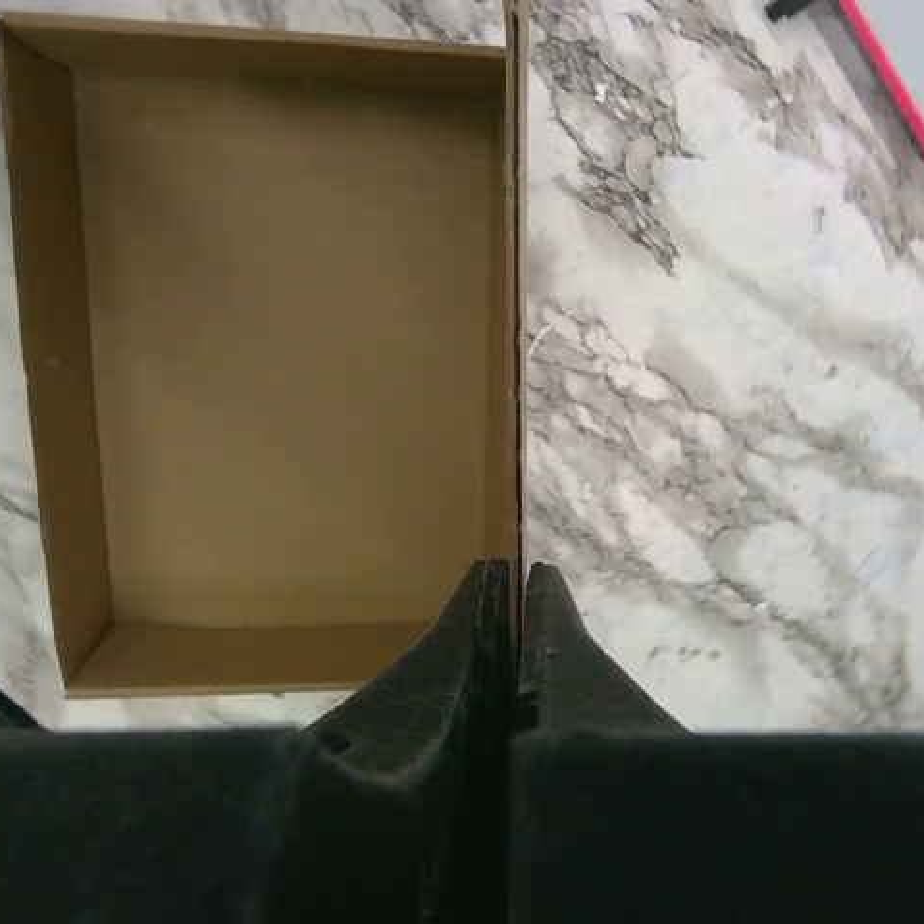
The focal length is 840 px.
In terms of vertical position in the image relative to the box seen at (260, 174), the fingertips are further down.
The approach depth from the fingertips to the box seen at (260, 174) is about 24.9 cm.
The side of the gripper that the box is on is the left.
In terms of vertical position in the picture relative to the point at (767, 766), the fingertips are further up.
